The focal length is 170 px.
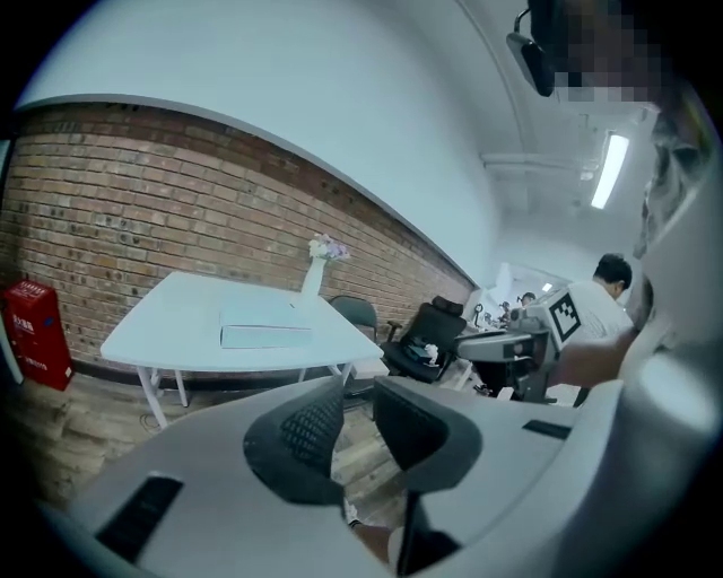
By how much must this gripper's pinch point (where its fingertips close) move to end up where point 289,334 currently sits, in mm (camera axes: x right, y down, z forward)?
(-205, 70, 334)

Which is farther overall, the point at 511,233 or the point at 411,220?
the point at 511,233

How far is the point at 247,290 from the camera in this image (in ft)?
2.373

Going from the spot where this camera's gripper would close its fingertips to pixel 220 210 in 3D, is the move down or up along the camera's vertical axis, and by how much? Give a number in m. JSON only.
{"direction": "up", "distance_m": 0.422}

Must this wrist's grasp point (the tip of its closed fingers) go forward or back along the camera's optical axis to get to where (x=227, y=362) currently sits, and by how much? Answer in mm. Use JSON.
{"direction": "forward", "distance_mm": 196}

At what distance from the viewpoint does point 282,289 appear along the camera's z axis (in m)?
0.924

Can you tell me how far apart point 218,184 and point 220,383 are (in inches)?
45.96

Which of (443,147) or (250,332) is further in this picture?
(443,147)

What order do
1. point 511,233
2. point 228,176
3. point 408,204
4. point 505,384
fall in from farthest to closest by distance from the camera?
point 511,233 > point 408,204 > point 228,176 > point 505,384

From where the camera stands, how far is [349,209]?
1.009m

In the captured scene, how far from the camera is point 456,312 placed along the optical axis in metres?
1.654

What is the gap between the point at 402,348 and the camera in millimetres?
1527

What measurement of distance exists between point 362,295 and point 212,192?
43.79 inches

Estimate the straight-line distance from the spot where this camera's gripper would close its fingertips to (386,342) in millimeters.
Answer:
1510

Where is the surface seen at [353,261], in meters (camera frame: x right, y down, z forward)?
(-0.056, -0.198, 1.153)

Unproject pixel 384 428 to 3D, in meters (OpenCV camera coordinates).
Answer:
(0.015, 0.091, 0.094)

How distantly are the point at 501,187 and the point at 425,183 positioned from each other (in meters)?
2.305

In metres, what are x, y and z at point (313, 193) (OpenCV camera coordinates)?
(-0.263, -0.533, 0.849)

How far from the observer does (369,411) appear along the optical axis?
120.7 centimetres

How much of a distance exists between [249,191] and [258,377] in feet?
3.793

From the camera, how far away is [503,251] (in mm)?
2663

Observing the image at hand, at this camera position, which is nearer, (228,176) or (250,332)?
(250,332)

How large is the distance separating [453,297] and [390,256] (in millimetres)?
1670

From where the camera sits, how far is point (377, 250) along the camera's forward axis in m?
1.253

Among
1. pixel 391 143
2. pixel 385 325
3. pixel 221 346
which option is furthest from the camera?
pixel 385 325

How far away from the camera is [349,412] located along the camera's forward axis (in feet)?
3.718

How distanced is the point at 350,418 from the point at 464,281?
2.568 metres
